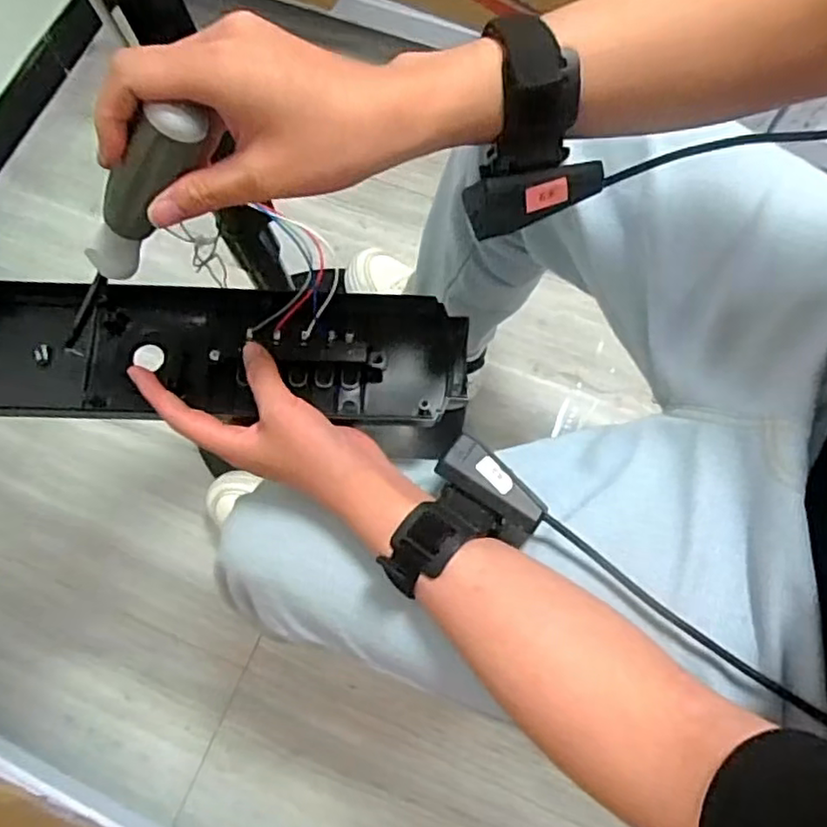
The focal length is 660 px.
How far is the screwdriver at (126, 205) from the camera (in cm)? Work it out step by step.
Edge pixels: (189, 104), (66, 349)
Actual size across the view ≈ 14.4 cm
Apparent size = √((189 − 66)² + (349 − 104)²) = 274 px
Distance from the camera = focal length × actual size / apparent size = 660 × 14.4 / 274 = 34.7 cm
